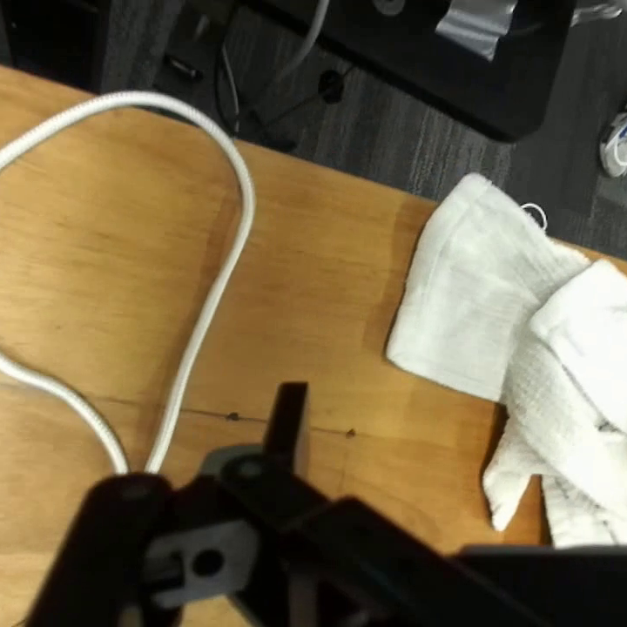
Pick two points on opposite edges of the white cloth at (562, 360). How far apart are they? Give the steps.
Real span ≈ 15.9 cm
Opposite edges: (483, 480), (621, 274)
Apparent span = sqrt((621 - 483)^2 + (480 - 274)^2) = 248 px
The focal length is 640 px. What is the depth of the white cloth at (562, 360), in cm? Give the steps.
Depth = focal length * real span / apparent span = 640 * 15.9 / 248 = 41.0 cm
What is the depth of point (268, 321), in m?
0.34
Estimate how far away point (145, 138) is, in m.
0.32
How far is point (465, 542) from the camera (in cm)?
39.1
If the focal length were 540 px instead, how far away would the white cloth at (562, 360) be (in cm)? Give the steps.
Depth = focal length * real span / apparent span = 540 * 15.9 / 248 = 34.6 cm
